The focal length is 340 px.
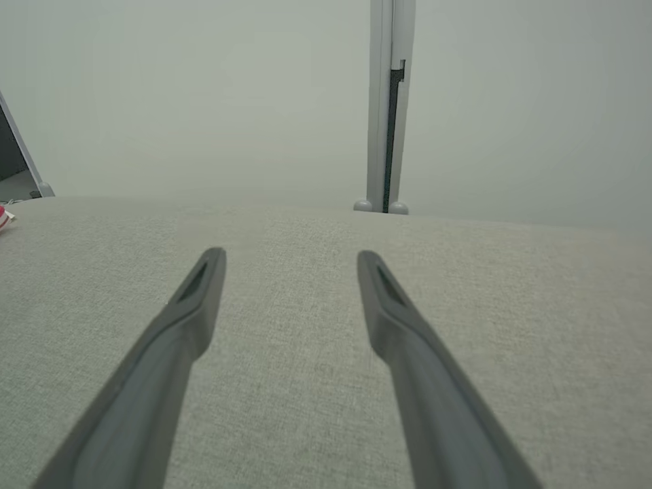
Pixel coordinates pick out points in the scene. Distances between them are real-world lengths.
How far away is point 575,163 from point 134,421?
696 mm

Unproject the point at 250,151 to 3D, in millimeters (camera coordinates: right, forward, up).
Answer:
(-163, 707, 201)

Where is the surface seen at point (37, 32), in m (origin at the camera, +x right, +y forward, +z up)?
(-0.665, 0.682, 0.492)

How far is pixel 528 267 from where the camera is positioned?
300 millimetres

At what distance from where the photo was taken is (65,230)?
0.387 meters

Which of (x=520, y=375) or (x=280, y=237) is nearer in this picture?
(x=520, y=375)

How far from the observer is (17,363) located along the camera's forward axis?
0.703 feet

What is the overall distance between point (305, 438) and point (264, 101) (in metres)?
0.617

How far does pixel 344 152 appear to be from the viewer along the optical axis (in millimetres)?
659

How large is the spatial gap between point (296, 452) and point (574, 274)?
266 millimetres

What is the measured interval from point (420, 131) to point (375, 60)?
144 millimetres

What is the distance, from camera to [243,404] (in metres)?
0.190

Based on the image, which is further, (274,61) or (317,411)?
(274,61)

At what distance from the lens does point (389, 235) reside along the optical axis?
35.2 cm

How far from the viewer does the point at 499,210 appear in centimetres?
64.5

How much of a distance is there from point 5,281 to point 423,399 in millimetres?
405

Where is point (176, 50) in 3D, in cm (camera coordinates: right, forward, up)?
(-29.9, 63.2, 38.9)

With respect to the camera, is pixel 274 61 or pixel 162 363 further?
pixel 274 61

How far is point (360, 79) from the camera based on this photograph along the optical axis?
22.94 inches

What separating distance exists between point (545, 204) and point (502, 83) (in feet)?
0.745

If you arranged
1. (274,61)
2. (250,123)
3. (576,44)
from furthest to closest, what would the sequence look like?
(250,123)
(274,61)
(576,44)

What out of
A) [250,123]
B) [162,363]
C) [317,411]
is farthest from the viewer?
[250,123]

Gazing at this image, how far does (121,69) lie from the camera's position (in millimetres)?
682
